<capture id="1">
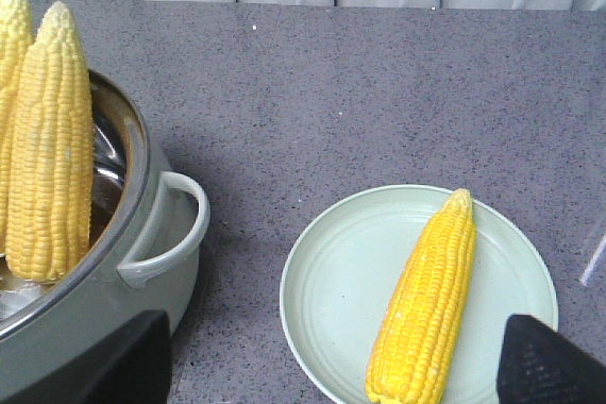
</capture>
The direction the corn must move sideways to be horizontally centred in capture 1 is left.
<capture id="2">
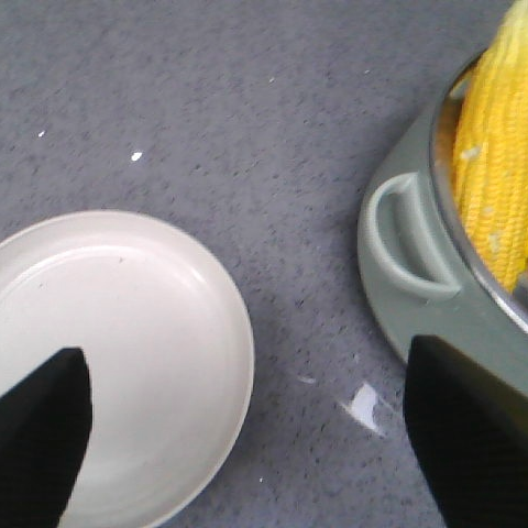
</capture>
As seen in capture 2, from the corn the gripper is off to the left.
